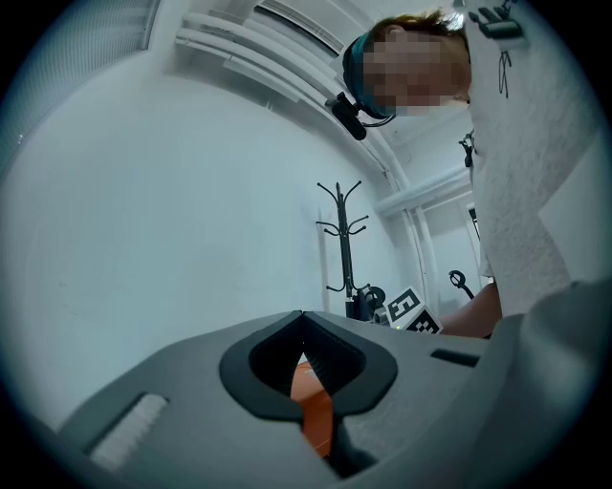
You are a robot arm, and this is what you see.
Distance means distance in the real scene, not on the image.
pixel (333,246) distance from pixel (285,205): 45.8 centimeters.
camera range to the coat stand located at (343,238): 84.2 centimeters.
nearer the camera, pixel (216,168) or pixel (323,130): Pixel (216,168).
spatial distance the coat stand located at (343,238) to pixel (216,168): 83.2 centimeters.
camera depth of pixel (341,231): 85.2 centimeters.
closer to camera (pixel (428,280) vs pixel (370,180)): Pixel (428,280).
pixel (285,205) z-depth: 89.3 centimeters.
